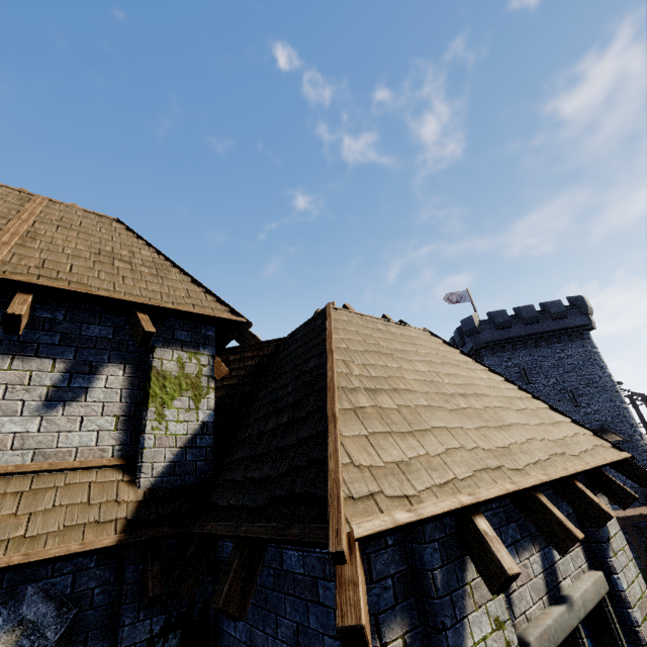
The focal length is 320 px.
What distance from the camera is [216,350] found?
6.59 m

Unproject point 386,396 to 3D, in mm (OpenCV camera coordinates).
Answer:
(749, 869, 3836)

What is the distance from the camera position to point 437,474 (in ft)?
9.64

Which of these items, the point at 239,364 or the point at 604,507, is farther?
the point at 239,364

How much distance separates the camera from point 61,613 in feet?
11.2

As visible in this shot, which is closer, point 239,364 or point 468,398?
point 468,398

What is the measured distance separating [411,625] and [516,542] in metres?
2.01

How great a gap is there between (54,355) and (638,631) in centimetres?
856

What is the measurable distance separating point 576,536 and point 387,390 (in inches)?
91.8

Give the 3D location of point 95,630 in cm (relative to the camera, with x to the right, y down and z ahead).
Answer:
(-251, 337, 356)

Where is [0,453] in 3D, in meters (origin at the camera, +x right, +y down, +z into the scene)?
(-3.68, 1.48, 3.69)

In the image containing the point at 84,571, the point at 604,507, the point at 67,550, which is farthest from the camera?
the point at 604,507

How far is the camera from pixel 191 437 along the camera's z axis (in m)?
4.76

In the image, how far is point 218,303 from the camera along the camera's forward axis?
5941 millimetres

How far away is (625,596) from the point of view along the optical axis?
173 inches

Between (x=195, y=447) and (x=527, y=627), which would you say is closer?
(x=527, y=627)

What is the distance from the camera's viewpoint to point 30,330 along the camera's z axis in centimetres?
433

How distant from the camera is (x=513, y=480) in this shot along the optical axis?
3.38 meters

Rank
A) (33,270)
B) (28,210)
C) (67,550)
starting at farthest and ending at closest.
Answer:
(28,210), (33,270), (67,550)

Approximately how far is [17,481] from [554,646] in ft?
19.4

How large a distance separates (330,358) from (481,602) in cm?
266

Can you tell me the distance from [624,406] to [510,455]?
32.8 metres

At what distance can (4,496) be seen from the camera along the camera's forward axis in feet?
11.4
